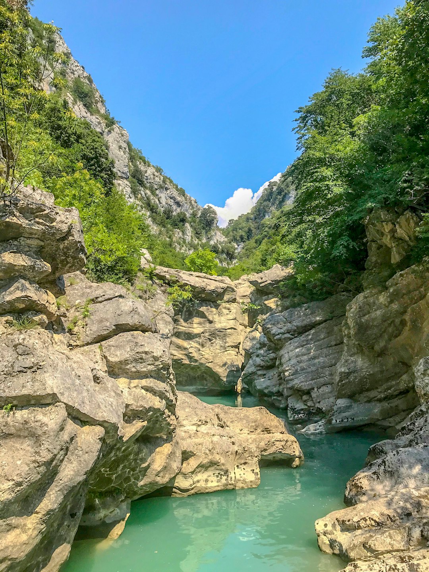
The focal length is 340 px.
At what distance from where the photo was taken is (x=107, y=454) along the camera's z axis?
20.6 feet

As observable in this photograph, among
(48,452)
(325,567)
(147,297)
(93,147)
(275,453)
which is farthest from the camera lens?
(93,147)

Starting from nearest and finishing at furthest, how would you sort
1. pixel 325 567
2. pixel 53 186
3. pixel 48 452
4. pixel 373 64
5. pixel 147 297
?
pixel 48 452 < pixel 325 567 < pixel 53 186 < pixel 147 297 < pixel 373 64

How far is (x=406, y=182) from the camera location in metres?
11.0

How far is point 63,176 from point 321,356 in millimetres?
14730

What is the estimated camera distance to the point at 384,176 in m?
12.0

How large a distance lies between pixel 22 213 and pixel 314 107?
24.3 metres

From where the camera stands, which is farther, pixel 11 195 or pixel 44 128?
pixel 44 128

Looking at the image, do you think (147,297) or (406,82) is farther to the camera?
(147,297)

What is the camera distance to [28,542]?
4227mm

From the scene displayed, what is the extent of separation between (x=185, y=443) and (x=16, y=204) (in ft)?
22.4

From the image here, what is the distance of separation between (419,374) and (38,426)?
8.95 metres

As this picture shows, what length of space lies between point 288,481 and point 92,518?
17.7ft

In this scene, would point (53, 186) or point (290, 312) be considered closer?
point (53, 186)

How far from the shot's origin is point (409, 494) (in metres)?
5.72

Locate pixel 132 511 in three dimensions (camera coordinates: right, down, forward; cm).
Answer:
(-189, 515, 779)

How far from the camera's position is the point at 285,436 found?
1067cm

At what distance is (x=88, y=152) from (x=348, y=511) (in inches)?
1085

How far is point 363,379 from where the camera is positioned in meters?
13.2

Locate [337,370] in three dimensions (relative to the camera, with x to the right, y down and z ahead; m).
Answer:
(5.08, 3.48, 14.08)

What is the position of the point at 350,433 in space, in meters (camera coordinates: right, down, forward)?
(5.40, 5.82, 13.45)

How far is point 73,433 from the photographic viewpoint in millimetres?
4977

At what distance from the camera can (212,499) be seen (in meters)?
8.52
